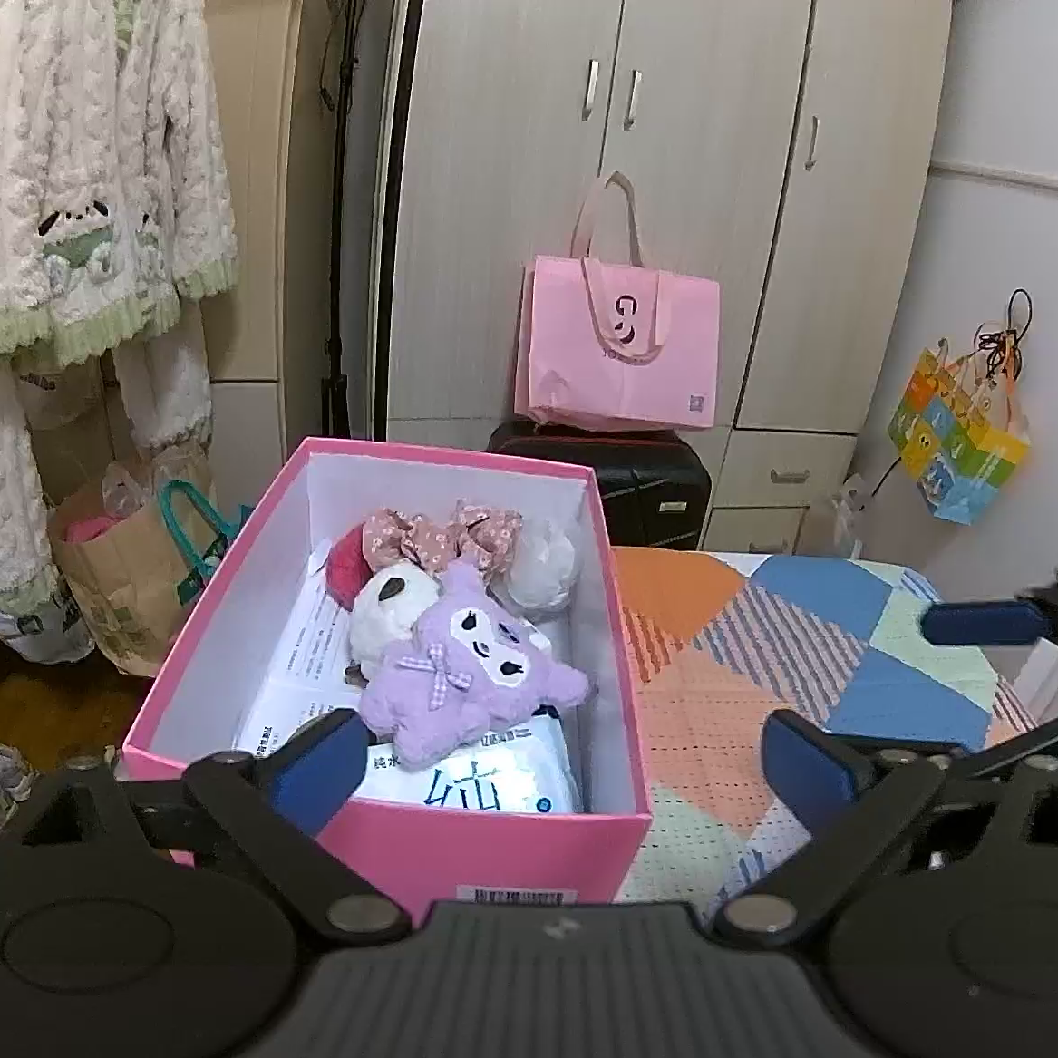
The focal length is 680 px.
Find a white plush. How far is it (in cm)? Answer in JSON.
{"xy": [392, 608], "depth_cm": 37.1}
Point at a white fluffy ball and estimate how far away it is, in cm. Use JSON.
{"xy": [546, 563], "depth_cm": 42.8}
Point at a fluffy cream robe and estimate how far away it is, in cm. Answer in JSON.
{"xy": [79, 228], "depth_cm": 56.6}
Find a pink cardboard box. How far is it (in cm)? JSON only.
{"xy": [405, 844], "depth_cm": 23.1}
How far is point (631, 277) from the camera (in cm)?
101.1
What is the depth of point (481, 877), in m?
0.24
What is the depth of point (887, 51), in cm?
89.5
